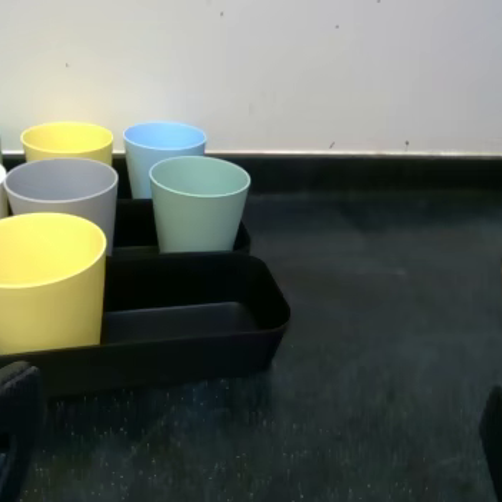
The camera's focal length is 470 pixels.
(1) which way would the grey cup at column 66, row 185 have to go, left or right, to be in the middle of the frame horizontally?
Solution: Right.
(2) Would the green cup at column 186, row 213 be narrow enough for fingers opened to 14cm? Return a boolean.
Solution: True
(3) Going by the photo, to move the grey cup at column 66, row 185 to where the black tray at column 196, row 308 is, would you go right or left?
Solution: Right.
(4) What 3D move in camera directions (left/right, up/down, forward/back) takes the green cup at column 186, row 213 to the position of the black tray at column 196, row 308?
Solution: Right 0.6cm / down 7.1cm / forward 1.9cm.
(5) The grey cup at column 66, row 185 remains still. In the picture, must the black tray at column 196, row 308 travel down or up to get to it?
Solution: Up.
